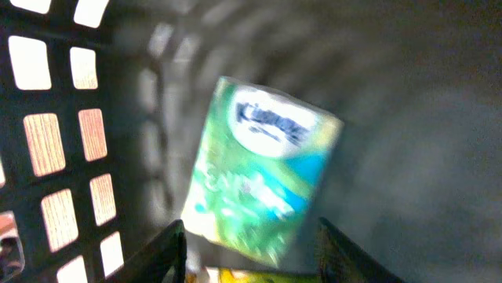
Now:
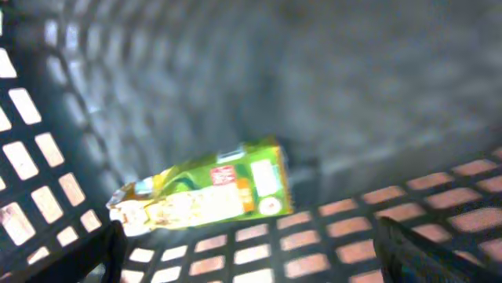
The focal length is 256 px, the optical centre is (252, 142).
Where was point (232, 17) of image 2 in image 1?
[439, 103]
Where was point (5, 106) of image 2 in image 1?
[68, 134]
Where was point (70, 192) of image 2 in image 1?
[109, 263]
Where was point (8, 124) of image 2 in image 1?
[62, 162]
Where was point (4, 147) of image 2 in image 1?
[45, 199]
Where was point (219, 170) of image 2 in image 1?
out of view
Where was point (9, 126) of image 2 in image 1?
[63, 166]
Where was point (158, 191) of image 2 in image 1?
out of view
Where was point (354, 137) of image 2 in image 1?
out of view
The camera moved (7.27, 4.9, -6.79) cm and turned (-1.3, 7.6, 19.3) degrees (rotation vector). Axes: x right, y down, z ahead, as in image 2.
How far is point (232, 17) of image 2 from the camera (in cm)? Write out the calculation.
Match in image 1: (439, 103)
Lens distortion: small
With the camera's turn undone = (439, 103) rotated by (1.3, -7.6, -19.3) degrees = (371, 50)
Parallax in x = 371 − 232 = 139 px
Pixels from centre = 371 − 252 = 119 px
Depth = (focal length × move right − pixels from centre × move ahead) / parallax = (256 × 7.27 − 119 × (-6.79)) / 139 = (1861.12 − (-808.01)) / 139 = 2669.13 / 139 = 19.2 cm
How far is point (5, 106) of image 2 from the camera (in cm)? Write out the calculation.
Match in image 1: (68, 134)
Lens distortion: small
With the camera's turn undone = (68, 134) rotated by (1.3, -7.6, -19.3) degrees = (20, 201)
Parallax in y = 201 − 106 = 95 px
Pixels from centre = 201 − 142 = 59 px
Depth = (focal length × move down − pixels from centre × move ahead) / parallax = (256 × 4.9 − 59 × (-6.79)) / 95 = (1254.4 − (-400.61)) / 95 = 1655.01 / 95 = 17.4 cm
